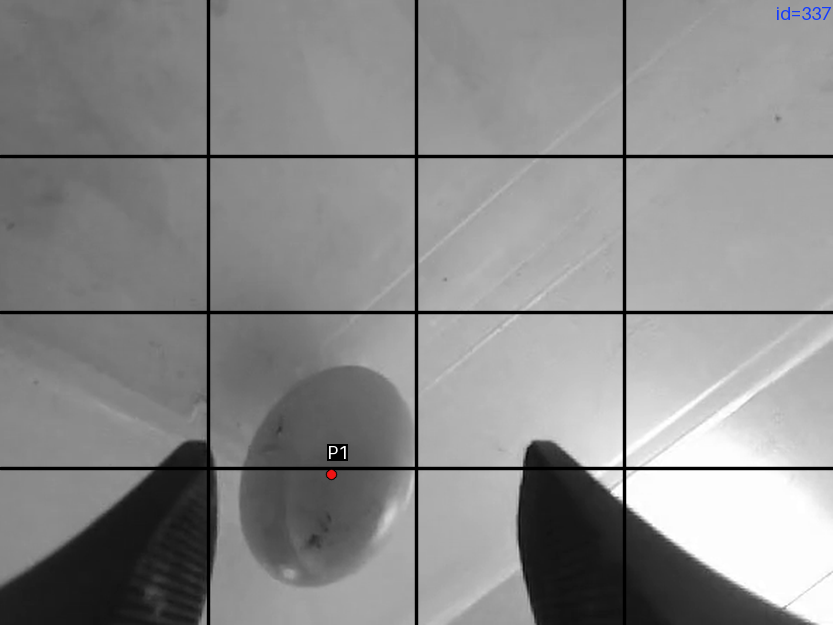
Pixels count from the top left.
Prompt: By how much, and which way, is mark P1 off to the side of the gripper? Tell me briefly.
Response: Approximately 1.0 centimeters to the left.

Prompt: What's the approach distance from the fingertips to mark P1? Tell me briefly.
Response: Roughly 3.5 centimeters ahead of the tips.

